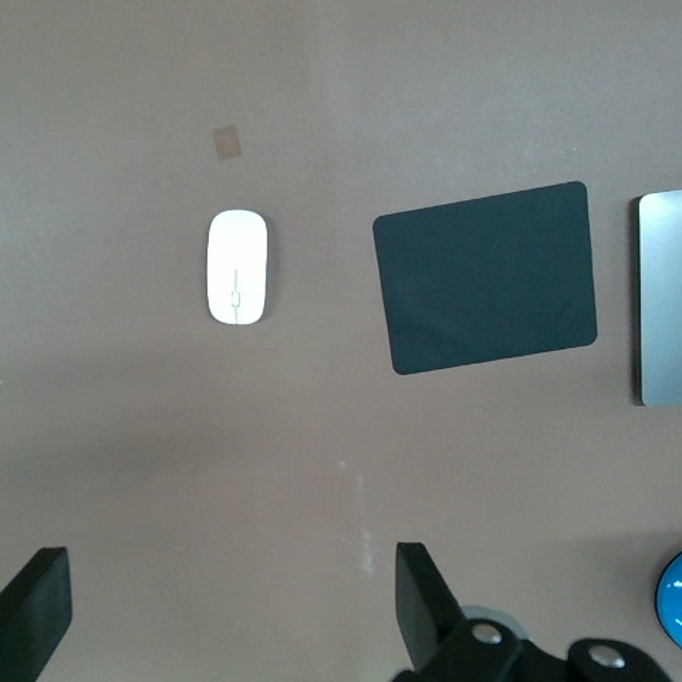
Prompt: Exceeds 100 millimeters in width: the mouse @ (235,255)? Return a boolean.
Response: false

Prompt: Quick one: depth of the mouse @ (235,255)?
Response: 540 millimeters

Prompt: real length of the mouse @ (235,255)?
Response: 113 millimeters

